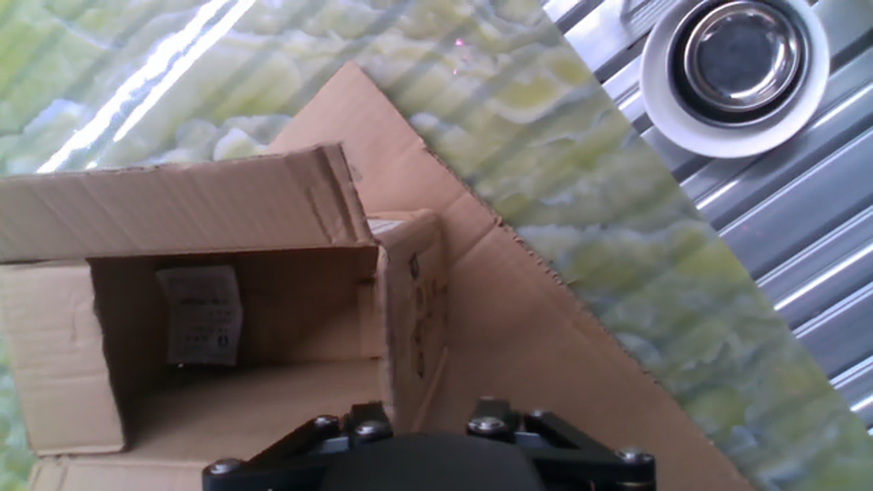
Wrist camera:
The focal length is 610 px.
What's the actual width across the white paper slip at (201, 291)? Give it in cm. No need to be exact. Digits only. 5
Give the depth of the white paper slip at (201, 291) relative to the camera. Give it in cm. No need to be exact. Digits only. 43
